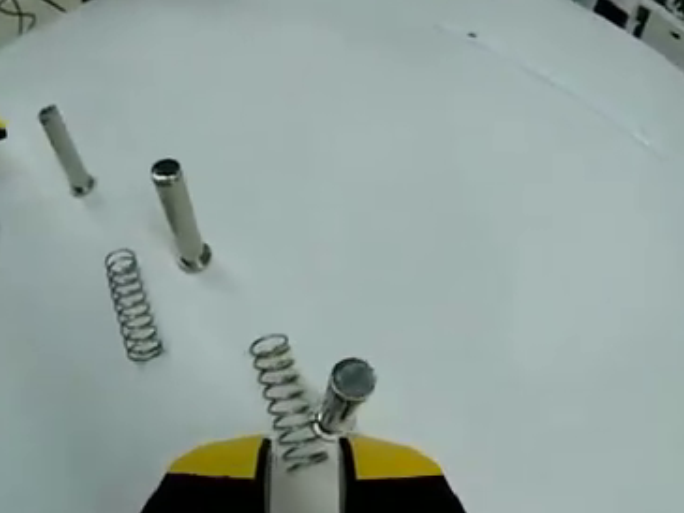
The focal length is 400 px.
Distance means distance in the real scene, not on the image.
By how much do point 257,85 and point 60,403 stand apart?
0.805ft

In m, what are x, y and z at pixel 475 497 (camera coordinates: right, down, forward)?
(0.054, 0.091, 0.127)

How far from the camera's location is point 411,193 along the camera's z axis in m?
0.22

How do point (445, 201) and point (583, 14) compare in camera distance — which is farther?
point (583, 14)

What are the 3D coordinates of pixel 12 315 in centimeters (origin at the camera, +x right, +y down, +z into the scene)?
(-16.2, 2.9, 14.6)

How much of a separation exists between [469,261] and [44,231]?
232 millimetres

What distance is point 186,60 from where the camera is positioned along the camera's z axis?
0.965 feet

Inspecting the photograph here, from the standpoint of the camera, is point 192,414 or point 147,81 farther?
point 147,81

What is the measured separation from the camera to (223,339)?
15.6 cm

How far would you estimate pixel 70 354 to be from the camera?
141mm

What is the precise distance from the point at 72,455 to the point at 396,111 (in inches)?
10.87

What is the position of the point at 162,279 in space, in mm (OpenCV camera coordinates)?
(-82, 10, 169)

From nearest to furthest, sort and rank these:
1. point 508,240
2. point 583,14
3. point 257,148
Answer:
point 508,240, point 257,148, point 583,14

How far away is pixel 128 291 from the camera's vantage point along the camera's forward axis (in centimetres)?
16.3

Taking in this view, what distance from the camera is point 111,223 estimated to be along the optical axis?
0.18 m

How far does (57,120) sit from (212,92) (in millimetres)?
129

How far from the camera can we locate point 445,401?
15.0 cm

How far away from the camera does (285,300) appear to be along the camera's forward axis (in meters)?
0.17

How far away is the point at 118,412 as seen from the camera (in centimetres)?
13.1

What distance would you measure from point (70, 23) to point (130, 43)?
182 mm

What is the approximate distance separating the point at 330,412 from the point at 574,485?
11.9 centimetres

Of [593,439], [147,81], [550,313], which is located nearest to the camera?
[593,439]

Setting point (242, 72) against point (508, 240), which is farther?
point (242, 72)
